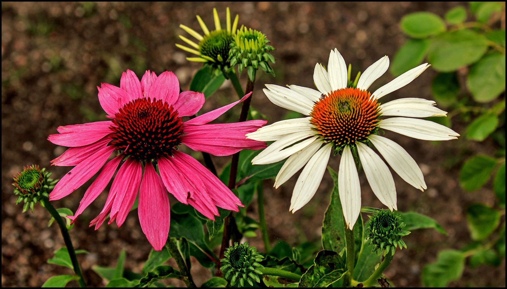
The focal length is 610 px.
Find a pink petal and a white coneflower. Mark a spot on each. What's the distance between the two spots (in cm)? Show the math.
Pink petal: pixel (153, 208), depth ~ 29.9 cm
White coneflower: pixel (348, 134), depth ~ 29.4 cm
Offset across the image ~ 10.2 cm
Depth offset = 29.9 - 29.4 = 0.5 cm
Total distance = sqrt(offset across the image**2 + depth offset**2) = sqrt(10.2**2 + 0.5**2) = 10.2 cm
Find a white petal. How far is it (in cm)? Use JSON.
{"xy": [349, 188], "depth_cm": 28.1}
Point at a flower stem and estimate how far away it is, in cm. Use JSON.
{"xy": [66, 240], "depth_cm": 33.7}
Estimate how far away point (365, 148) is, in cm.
28.9
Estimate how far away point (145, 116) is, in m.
0.32
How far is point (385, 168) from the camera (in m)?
0.28
